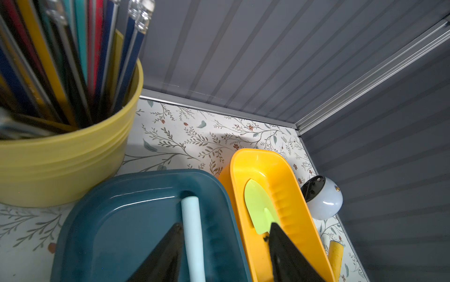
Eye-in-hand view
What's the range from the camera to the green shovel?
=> 295 millimetres
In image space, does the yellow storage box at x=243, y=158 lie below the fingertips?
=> nope
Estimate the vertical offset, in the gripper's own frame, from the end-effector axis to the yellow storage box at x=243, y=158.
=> down by 75 millimetres
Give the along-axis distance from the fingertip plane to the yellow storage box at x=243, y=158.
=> 190 millimetres
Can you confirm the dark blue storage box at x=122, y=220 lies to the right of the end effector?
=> nope
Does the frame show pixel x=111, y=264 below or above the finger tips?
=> below
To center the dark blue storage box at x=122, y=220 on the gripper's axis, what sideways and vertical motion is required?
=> left by 124 millimetres / down by 77 millimetres
